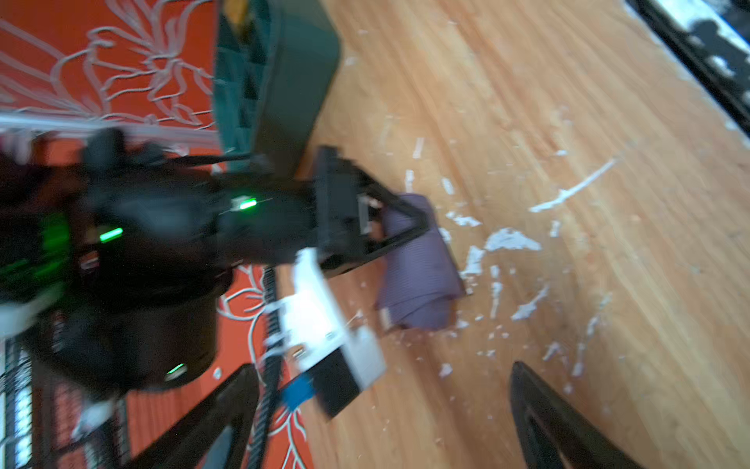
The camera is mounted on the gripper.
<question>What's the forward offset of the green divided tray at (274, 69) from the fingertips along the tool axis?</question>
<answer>About 26.9 cm</answer>
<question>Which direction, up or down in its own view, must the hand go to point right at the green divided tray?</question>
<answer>Up</answer>
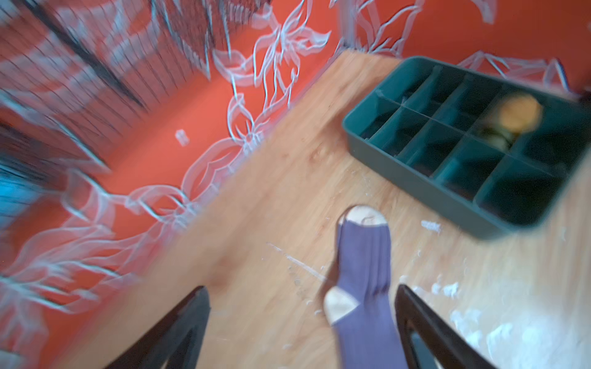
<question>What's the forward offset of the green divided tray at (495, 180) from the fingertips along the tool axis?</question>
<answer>About 23.6 cm</answer>
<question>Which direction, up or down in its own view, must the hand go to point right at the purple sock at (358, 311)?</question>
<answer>Down</answer>
